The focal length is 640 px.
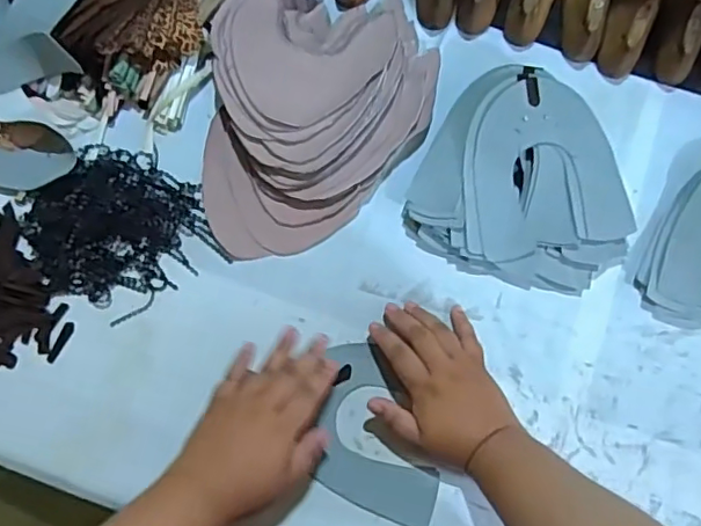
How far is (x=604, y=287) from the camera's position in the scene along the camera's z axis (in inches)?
24.80

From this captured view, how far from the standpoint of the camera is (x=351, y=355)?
60.6 centimetres

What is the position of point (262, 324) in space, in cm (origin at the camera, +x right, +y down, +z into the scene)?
(-8.4, 6.0, 61.6)

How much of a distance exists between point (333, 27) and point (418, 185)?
7.74 inches

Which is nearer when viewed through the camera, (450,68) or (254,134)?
(254,134)

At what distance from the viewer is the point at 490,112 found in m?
0.618

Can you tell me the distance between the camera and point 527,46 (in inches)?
27.44

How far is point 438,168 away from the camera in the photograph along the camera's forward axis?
627 millimetres

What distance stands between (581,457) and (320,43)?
47.4cm

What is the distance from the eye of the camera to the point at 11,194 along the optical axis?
2.119ft

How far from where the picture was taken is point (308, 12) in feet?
2.286

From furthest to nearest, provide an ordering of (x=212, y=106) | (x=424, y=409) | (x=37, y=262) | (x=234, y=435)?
(x=212, y=106)
(x=37, y=262)
(x=424, y=409)
(x=234, y=435)

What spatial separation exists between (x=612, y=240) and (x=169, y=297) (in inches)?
17.00

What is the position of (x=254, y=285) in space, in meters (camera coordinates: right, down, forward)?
(-0.094, 0.022, 0.627)

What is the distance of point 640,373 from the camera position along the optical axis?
0.610m

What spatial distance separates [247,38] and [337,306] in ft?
0.926

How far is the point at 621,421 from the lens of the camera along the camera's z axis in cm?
59.7

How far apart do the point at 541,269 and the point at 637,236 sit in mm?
106

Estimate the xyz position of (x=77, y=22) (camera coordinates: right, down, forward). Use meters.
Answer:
(-0.263, -0.231, 0.616)

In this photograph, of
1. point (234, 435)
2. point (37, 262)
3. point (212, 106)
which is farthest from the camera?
point (212, 106)

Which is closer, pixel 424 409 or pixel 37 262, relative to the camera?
pixel 424 409

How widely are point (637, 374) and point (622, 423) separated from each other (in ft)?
0.160
